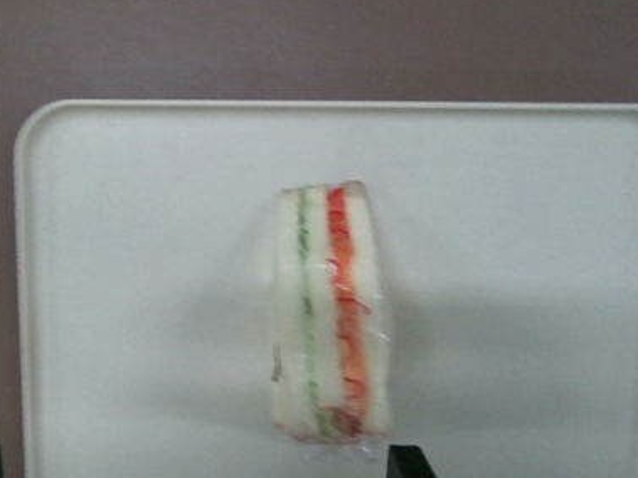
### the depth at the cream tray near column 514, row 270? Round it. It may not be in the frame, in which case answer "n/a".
Close to 0.39 m.

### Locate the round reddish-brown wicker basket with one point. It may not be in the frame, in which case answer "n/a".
n/a

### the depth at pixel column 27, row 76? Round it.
I'd say 0.36 m.

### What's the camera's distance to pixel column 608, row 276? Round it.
0.39 m from the camera.

